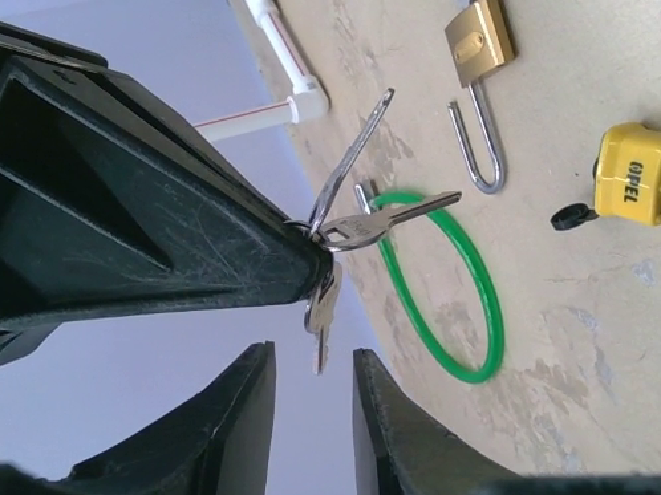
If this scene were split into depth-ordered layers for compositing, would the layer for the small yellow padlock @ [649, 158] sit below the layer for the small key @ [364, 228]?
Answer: yes
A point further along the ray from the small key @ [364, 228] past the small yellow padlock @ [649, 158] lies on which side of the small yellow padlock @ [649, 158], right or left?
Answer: right
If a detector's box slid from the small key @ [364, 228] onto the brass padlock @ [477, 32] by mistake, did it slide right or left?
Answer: right
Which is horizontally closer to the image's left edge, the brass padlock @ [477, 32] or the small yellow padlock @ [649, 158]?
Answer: the brass padlock
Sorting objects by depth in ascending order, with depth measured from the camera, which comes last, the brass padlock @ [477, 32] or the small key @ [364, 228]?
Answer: the brass padlock
